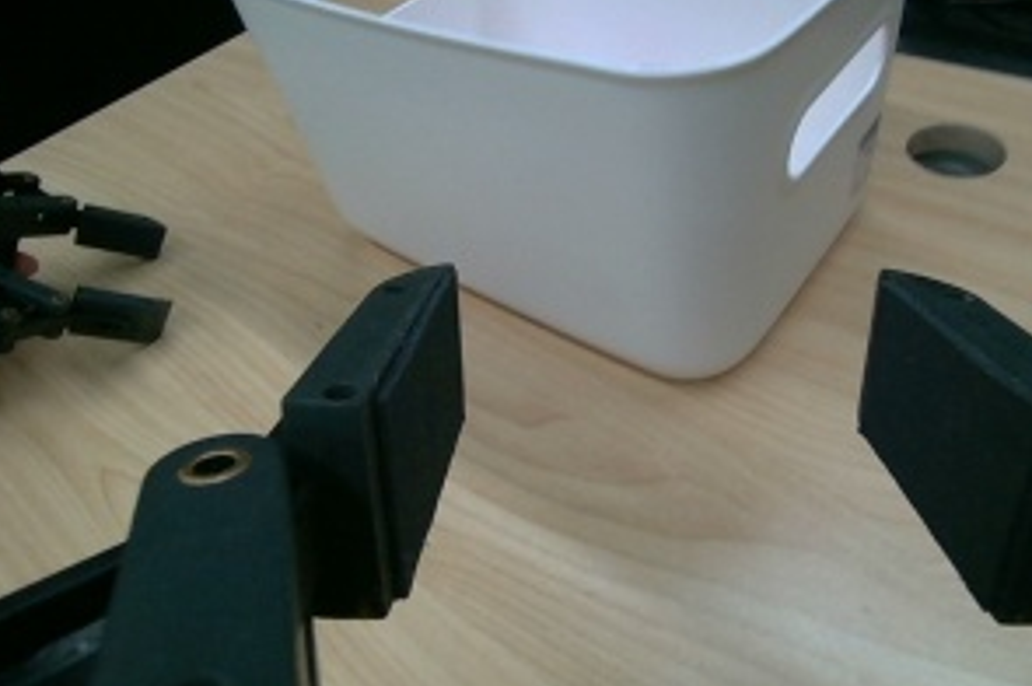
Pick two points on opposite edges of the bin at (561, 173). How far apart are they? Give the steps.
Real size ≈ 24.9 cm
Opposite edges: (302, 129), (876, 129)
Apparent size = 876 - 302 = 574 px
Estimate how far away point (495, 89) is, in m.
0.243
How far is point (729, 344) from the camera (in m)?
0.292
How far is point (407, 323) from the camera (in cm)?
8.4
